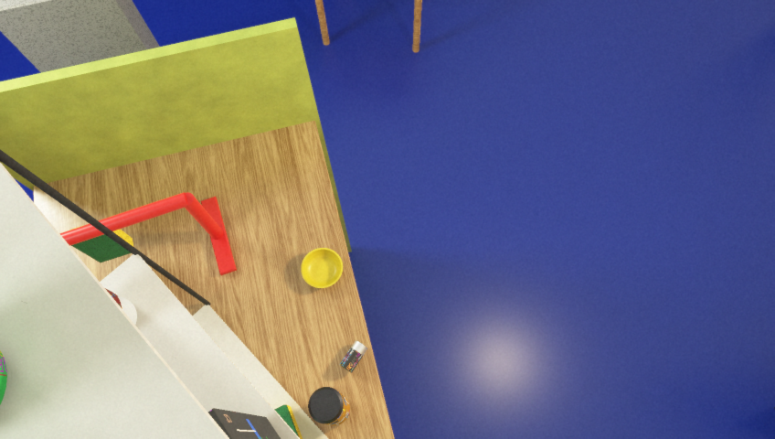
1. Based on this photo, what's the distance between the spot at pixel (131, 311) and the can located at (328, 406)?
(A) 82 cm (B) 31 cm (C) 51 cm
(B)
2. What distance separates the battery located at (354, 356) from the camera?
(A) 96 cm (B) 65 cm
(A)
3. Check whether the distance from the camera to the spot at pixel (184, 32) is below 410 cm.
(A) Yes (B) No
(A)
